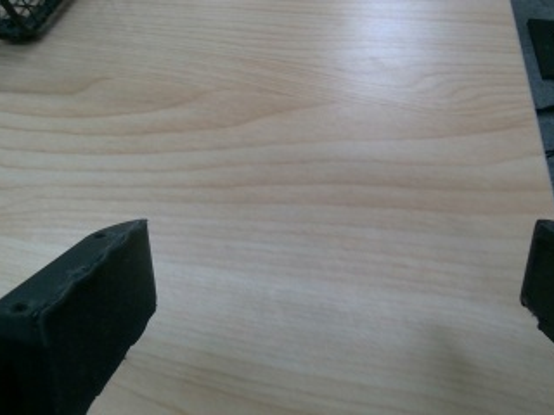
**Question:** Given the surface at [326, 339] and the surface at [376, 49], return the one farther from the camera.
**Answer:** The surface at [376, 49]

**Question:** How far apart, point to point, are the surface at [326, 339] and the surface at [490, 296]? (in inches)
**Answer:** 2.2 inches

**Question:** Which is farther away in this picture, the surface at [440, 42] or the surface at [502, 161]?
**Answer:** The surface at [440, 42]

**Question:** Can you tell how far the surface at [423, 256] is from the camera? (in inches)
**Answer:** 5.0 inches

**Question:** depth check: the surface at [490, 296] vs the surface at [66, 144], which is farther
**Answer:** The surface at [66, 144]

